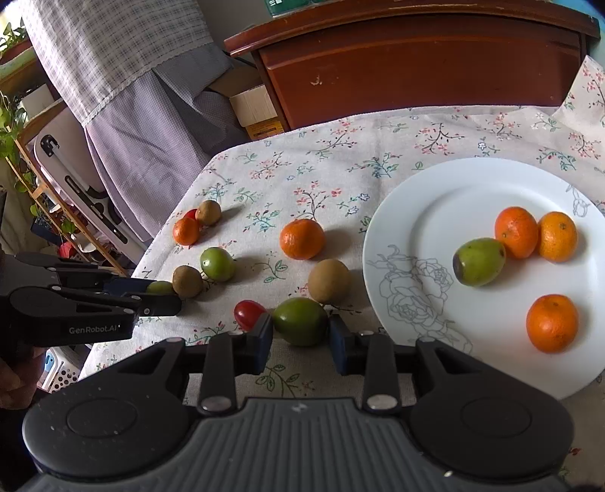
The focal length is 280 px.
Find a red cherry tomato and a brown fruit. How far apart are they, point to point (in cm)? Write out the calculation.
Red cherry tomato: pixel (246, 313), depth ≈ 18.2 cm
Brown fruit: pixel (328, 277), depth ≈ 17.0 cm
Difference in the image plane ≈ 5.8 cm
Depth difference = 18.2 − 17.0 = 1.2 cm
Straight-line distance = √(difference in the image plane² + depth difference²) = √(5.8² + 1.2²) = 5.9 cm
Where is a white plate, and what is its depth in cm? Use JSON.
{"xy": [448, 205], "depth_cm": 19.4}
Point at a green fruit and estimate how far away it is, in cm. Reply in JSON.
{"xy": [480, 260], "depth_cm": 13.2}
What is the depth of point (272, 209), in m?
0.278
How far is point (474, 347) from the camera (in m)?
0.120
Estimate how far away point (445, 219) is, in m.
0.188
